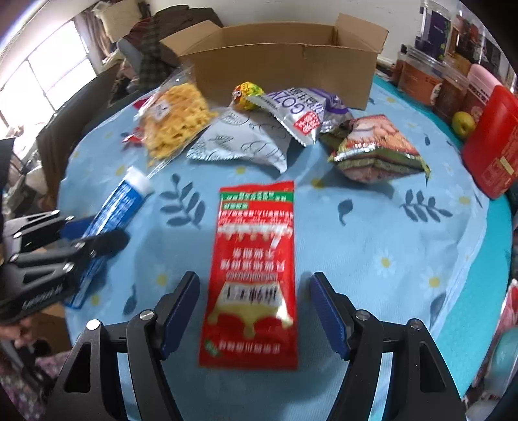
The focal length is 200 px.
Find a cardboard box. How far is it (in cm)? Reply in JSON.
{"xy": [275, 56], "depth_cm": 15.6}
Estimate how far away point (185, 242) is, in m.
0.143
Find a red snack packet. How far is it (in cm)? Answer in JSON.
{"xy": [249, 329], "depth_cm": 10.4}
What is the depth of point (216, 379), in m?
0.095
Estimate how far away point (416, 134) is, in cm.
18.0
